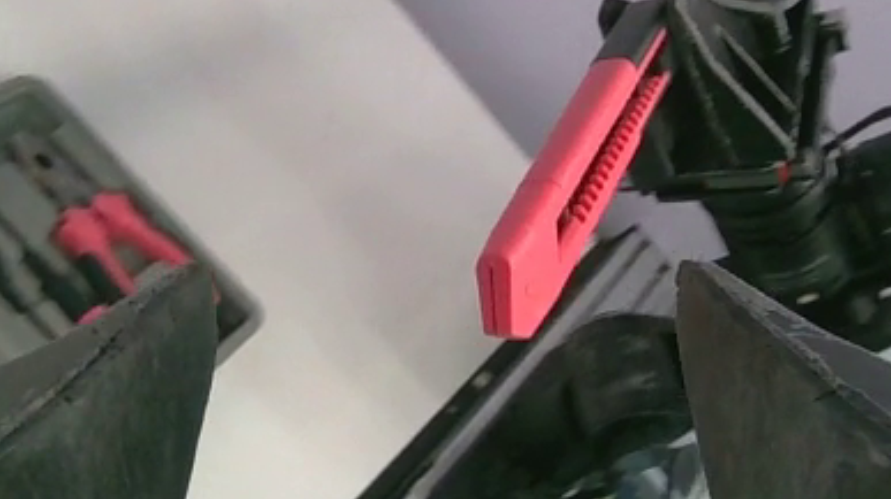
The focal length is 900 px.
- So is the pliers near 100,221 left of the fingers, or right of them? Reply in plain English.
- Relative to the gripper, the pliers near 100,221 is on the left.
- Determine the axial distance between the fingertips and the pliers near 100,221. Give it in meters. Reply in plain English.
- In the gripper's forward direction, the gap from the tips to the pliers near 100,221 measures 0.220 m.
